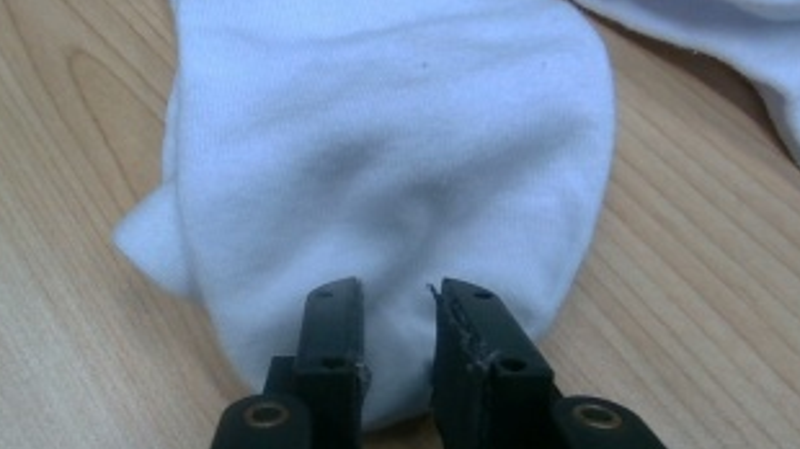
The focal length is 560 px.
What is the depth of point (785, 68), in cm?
13.2
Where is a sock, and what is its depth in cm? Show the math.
Pixel: (385, 150)
Edges: (132, 211), (597, 211)
Size in the image = 597 - 132 = 465 px
Real size ≈ 8.5 cm
Distance from the camera = focal length · real size / size in the image = 560 · 8.5 / 465 = 10.2 cm
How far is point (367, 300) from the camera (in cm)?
9.9
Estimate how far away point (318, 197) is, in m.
0.10
